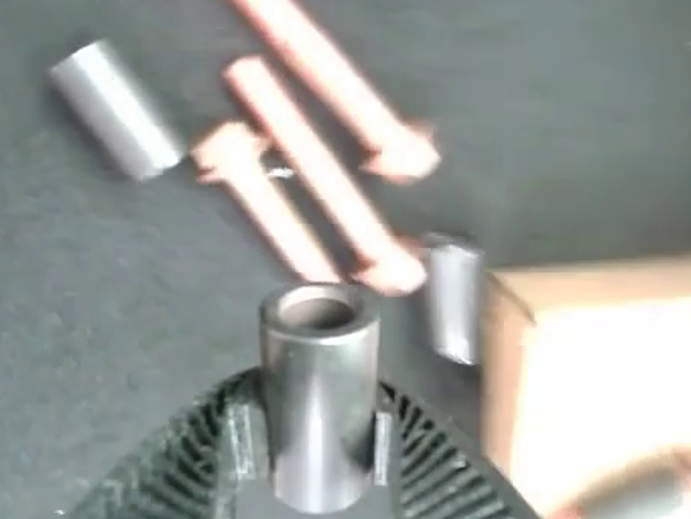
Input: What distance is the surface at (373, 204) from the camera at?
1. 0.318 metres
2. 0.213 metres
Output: 2
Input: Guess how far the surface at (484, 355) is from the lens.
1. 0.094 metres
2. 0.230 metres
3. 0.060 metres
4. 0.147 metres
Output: 2
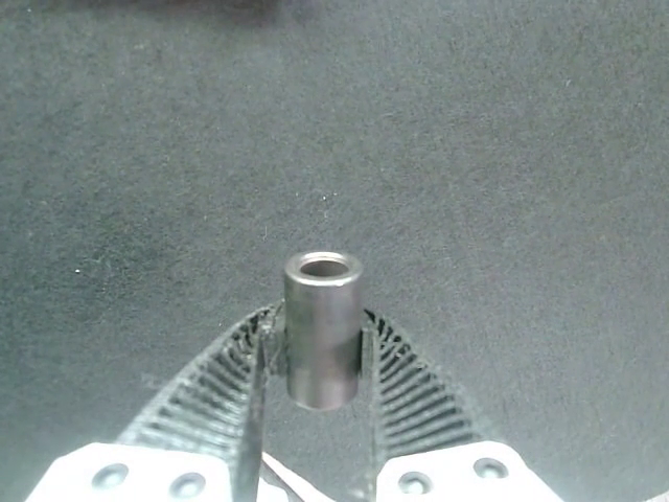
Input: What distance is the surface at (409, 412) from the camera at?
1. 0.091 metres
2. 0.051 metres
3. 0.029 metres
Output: 1
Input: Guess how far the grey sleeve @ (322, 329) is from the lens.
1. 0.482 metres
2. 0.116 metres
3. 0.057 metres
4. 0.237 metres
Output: 2
